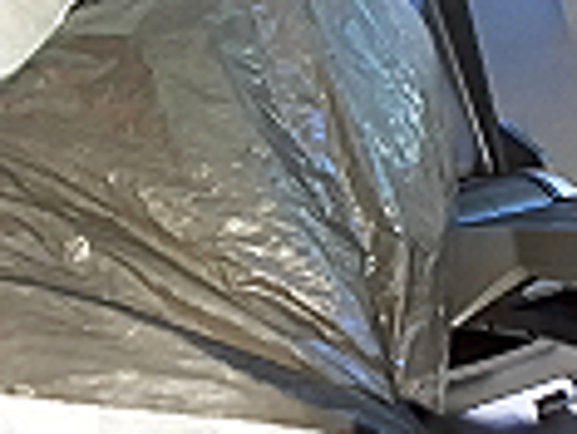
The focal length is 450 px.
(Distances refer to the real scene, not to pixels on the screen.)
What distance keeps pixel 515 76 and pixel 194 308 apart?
456mm

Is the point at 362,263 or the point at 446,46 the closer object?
the point at 362,263

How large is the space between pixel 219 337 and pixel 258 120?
2.82 inches

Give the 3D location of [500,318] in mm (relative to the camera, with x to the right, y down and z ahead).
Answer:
(114, 54, 236)

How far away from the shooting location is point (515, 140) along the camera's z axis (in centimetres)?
43.8

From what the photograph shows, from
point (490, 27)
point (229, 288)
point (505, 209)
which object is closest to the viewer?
point (229, 288)

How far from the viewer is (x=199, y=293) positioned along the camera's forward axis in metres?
0.139

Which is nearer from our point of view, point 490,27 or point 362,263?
point 362,263

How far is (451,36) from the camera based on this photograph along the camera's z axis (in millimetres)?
464

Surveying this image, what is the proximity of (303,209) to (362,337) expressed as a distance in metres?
0.043

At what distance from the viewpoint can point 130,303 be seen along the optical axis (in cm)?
14.3

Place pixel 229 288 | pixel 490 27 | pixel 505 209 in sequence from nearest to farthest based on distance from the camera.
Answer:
pixel 229 288 → pixel 505 209 → pixel 490 27

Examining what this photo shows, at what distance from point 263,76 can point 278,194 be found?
4.5 cm

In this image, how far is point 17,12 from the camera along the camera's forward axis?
2.185ft

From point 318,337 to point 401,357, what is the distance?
0.028 meters

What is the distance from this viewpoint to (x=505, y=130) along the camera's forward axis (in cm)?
44.2

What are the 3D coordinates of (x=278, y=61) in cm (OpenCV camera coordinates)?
(-0.3, -5.5, 15.9)

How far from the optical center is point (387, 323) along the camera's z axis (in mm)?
137

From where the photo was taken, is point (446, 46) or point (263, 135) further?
point (446, 46)

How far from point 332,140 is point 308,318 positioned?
2.40 inches

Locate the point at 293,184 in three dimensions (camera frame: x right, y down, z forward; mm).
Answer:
(2, -10, 145)

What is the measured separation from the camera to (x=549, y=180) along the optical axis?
14.93 inches

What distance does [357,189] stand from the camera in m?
0.148
